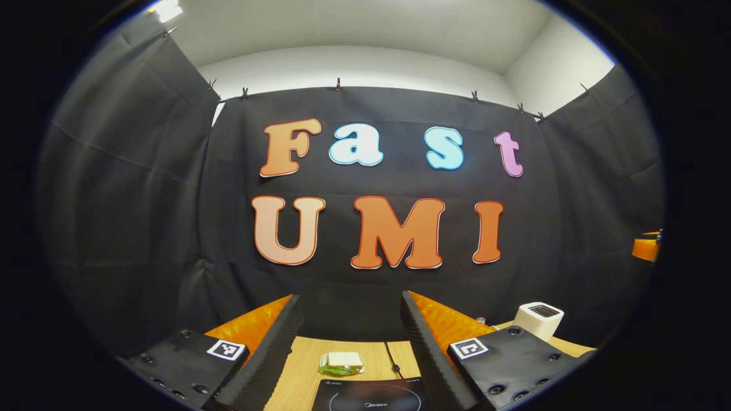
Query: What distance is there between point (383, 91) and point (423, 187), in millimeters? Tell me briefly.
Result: The direct distance between point (383, 91) and point (423, 187) works out to 688 millimeters.
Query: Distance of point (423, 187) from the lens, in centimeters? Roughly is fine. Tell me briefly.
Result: From the viewpoint of this photo, point (423, 187) is 87 centimeters away.
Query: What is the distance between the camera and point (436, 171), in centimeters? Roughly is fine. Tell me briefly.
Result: Point (436, 171) has a depth from the camera of 89 centimeters.
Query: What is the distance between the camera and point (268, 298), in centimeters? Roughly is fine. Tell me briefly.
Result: The distance from the camera to point (268, 298) is 77 centimeters.
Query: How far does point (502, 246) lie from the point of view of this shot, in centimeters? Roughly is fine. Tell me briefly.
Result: Relative to the camera, point (502, 246) sits at a depth of 84 centimeters.
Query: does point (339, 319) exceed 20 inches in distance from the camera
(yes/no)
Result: Yes
